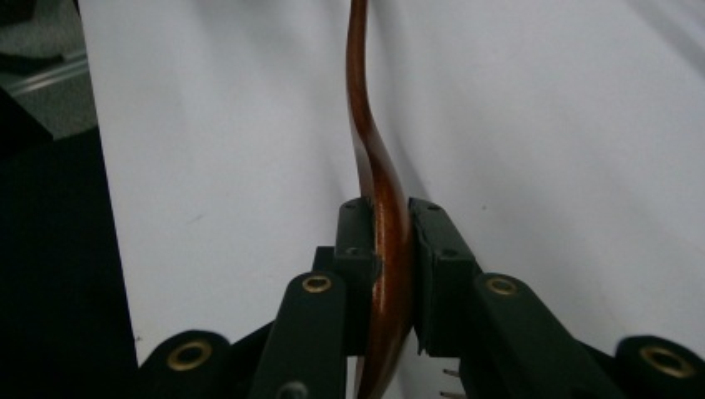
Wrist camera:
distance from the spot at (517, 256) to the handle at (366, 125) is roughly 71 millimeters
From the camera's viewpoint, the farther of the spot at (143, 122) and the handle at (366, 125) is the spot at (143, 122).
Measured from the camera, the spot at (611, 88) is 145 millimeters away.
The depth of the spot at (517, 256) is 124 millimeters.
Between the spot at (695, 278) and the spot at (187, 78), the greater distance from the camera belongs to the spot at (187, 78).
